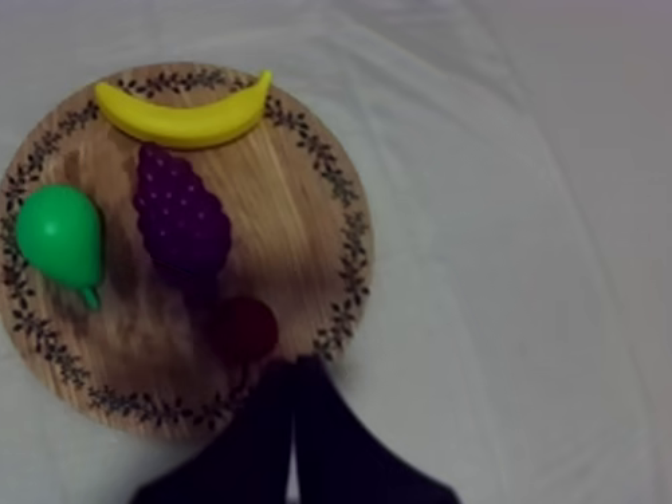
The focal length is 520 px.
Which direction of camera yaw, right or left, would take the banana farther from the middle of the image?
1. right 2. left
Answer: 1.
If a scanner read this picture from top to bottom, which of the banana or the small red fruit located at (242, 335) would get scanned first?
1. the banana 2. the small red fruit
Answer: 1.
